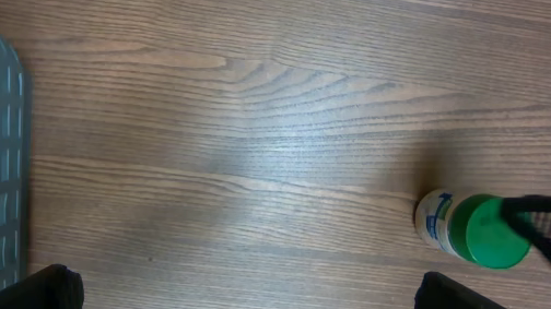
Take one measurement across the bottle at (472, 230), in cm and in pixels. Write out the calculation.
Actual span ≈ 5.8 cm
Edge pixels: (463, 258), (484, 195)
Span in the image = √((484 - 463)² + (258 - 195)²) = 66 px
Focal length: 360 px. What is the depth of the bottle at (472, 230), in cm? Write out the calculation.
Distance = focal length × actual span / span in the image = 360 × 5.8 / 66 = 31.6 cm
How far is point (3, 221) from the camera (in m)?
0.289
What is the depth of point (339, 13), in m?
0.380
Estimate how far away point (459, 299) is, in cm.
7.8
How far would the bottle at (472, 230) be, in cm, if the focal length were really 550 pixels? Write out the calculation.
Distance = focal length × actual span / span in the image = 550 × 5.8 / 66 = 48.3 cm
